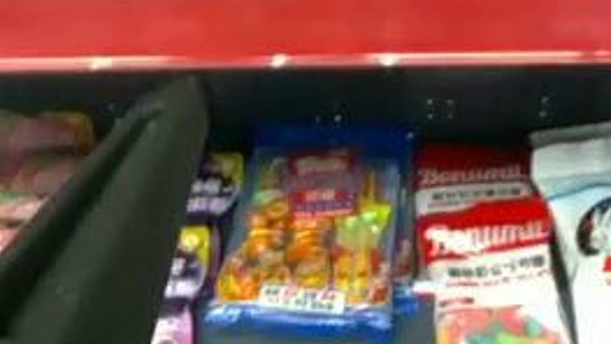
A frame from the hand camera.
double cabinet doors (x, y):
Double cabinet doors not found
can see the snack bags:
Y
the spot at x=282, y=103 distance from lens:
786 mm
